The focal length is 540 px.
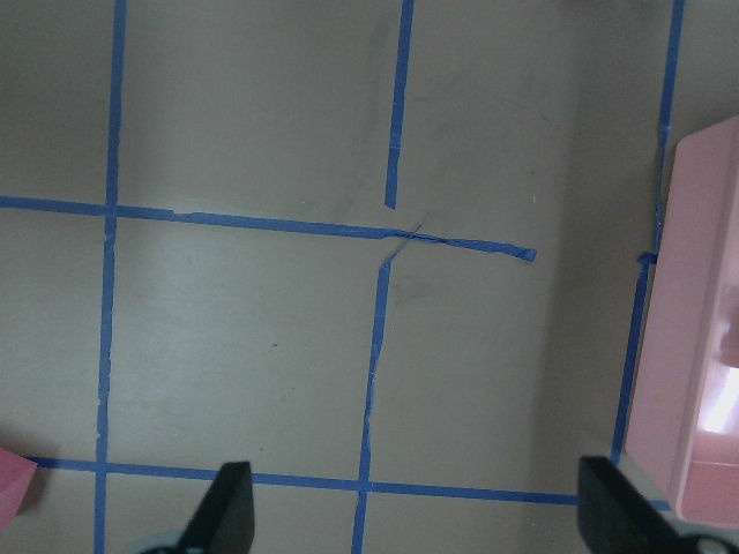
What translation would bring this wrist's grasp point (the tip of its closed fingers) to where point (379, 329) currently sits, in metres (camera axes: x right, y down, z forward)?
(-0.005, -0.012, 0.327)

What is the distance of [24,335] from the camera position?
18.82 inches

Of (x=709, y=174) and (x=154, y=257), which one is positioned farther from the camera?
(x=154, y=257)

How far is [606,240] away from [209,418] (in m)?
0.40

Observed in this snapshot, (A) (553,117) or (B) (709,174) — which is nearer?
(B) (709,174)

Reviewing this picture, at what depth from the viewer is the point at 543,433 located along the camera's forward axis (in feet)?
1.65

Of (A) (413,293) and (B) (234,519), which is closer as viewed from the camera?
(B) (234,519)

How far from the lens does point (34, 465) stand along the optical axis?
0.49m

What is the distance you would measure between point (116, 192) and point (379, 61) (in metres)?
0.26

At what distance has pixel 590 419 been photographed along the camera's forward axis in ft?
1.65

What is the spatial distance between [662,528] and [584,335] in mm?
407

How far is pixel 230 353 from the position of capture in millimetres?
486

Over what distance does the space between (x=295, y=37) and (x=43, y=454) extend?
43.8cm

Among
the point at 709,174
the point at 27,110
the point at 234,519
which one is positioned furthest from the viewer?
the point at 27,110

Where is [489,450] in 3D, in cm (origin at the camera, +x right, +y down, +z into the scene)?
(11.1, 16.2, 50.4)

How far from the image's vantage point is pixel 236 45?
455 mm

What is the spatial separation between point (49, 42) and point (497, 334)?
463mm

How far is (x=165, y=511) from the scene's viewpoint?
0.50m

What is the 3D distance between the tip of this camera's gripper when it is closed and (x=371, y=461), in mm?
359

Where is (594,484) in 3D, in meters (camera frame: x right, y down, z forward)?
(0.056, 0.052, 0.134)

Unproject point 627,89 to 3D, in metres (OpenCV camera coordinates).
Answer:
(0.226, -0.167, 0.470)

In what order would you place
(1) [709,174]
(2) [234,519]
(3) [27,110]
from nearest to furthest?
(2) [234,519] < (1) [709,174] < (3) [27,110]

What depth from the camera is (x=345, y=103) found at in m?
0.46

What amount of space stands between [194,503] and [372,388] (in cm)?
19.9

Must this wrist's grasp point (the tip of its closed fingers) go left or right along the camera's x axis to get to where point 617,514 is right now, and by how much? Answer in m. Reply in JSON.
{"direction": "right", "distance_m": 0.044}

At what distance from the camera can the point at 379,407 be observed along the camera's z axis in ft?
1.63

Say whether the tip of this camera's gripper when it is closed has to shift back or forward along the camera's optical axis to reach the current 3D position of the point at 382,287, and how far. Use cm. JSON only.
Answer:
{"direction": "forward", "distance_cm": 32.3}
